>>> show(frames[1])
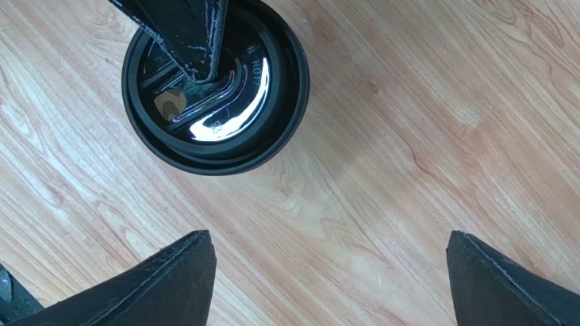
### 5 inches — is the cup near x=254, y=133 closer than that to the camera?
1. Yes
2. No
2

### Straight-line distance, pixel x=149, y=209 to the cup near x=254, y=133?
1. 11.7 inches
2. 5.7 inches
2

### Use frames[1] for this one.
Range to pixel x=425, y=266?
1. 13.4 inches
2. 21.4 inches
1

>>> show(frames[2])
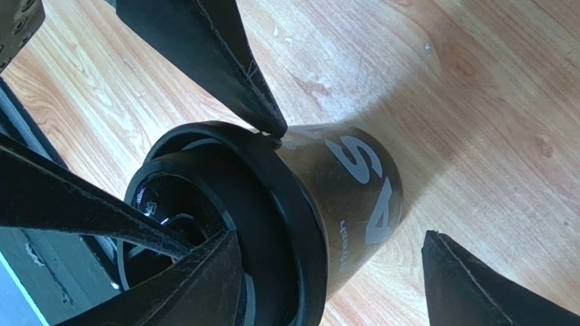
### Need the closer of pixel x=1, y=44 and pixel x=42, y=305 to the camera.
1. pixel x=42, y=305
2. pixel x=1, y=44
2

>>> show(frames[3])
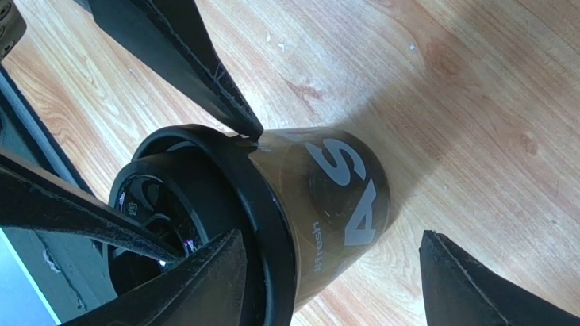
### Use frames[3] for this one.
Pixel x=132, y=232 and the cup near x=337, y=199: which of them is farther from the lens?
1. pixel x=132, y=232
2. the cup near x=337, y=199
2

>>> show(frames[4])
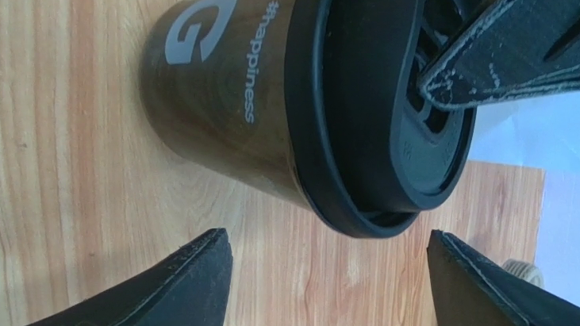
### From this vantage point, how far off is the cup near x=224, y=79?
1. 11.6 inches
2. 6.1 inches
2

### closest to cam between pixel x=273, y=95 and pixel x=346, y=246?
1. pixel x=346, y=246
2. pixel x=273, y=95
2

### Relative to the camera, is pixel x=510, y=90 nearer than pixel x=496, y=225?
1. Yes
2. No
1

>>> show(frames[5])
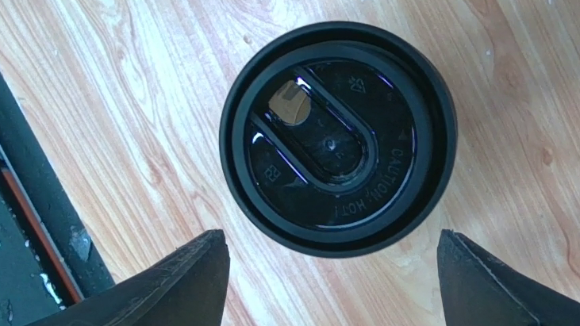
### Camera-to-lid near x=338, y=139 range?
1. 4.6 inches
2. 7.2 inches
2

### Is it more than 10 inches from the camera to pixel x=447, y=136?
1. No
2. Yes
1

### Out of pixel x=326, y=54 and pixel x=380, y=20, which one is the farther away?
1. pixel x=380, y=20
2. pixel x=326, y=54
1

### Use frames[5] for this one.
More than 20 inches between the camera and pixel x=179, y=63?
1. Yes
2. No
2

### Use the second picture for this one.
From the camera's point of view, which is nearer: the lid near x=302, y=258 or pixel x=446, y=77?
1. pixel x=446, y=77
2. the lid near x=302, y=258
2

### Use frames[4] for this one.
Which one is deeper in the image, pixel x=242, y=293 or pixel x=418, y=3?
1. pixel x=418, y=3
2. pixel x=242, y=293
2

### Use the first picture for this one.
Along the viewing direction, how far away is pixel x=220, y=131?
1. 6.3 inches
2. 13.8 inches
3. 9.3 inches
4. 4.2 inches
3

